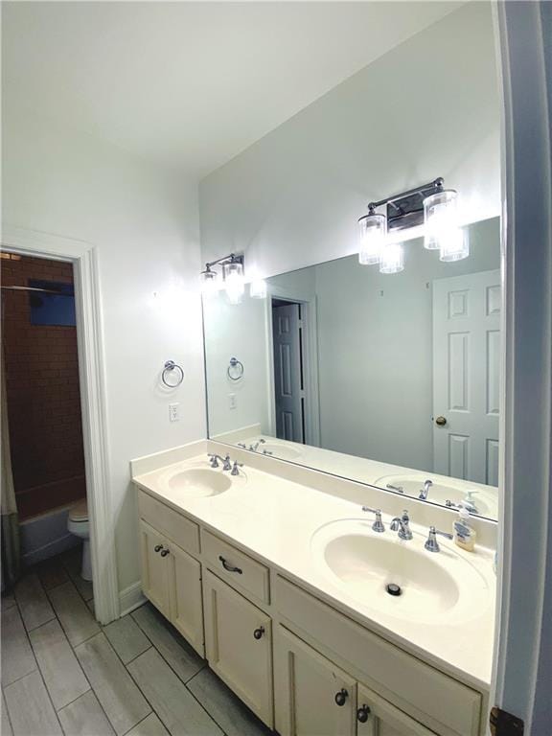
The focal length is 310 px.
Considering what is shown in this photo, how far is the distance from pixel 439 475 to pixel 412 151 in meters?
1.30

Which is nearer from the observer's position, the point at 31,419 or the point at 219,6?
the point at 219,6

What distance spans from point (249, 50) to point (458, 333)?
1391 millimetres

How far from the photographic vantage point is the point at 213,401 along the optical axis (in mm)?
2150

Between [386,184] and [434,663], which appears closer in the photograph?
[434,663]

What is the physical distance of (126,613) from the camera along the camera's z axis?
176 centimetres

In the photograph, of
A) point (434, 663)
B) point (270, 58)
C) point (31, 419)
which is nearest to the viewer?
point (434, 663)

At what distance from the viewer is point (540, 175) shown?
342 mm

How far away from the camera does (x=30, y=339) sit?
2938 mm

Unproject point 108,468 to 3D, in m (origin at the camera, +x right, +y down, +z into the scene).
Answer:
(-0.92, 0.55, 1.69)

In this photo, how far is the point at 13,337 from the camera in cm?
284

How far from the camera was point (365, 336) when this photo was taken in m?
1.44

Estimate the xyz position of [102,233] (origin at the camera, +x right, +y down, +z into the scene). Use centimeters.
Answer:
(-95, -73, 167)

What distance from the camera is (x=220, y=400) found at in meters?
2.13

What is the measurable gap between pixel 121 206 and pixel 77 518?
2.04 metres

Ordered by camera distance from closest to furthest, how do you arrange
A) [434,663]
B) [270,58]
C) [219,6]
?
[434,663] < [219,6] < [270,58]

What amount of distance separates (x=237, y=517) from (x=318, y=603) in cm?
48

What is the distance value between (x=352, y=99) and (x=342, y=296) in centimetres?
86

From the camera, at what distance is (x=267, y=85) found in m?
1.38

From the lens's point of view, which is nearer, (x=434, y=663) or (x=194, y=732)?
(x=434, y=663)

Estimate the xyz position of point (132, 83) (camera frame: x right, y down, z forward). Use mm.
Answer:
(-622, -1234, 1336)

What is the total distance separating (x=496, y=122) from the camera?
1035mm

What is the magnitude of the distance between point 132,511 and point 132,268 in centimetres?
142
